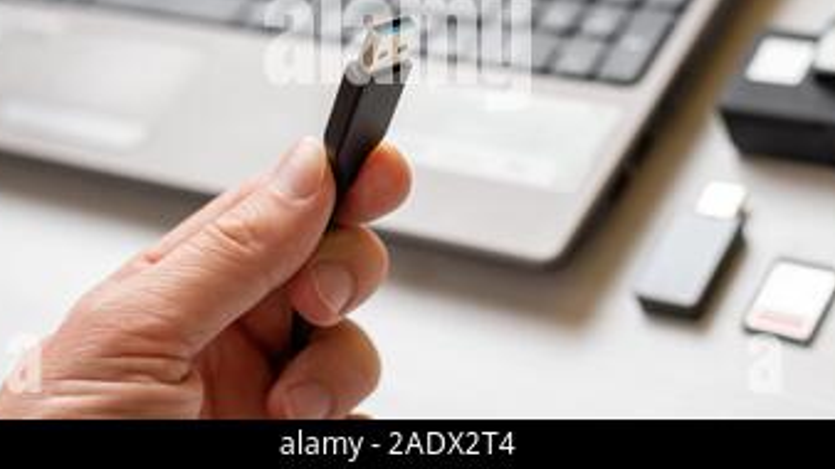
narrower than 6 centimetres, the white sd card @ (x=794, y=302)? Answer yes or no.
yes
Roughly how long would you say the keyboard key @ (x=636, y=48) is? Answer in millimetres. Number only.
32
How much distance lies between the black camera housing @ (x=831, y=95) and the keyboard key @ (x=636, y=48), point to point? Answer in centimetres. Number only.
8.3
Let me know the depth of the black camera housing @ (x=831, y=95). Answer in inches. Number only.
33.7
